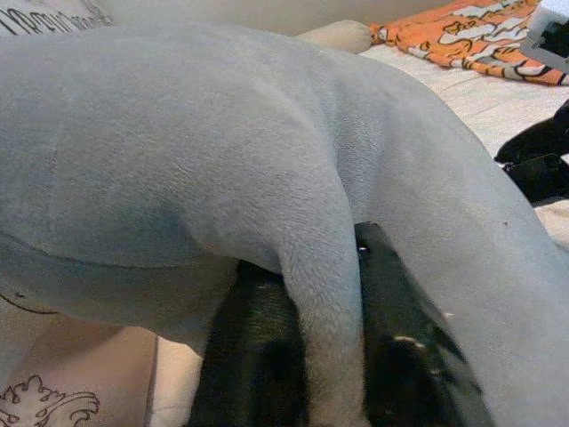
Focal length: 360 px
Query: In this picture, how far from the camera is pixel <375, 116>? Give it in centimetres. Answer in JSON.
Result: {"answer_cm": 12.2}
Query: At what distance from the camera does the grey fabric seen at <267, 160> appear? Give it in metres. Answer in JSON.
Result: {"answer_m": 0.068}
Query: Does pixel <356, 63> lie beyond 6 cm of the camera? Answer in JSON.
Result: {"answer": true}
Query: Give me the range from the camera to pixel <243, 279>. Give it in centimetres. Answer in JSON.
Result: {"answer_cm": 6.8}
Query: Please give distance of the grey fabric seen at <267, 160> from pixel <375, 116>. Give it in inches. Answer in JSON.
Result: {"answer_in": 2.7}
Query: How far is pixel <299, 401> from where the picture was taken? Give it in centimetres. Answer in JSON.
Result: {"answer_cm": 6.2}
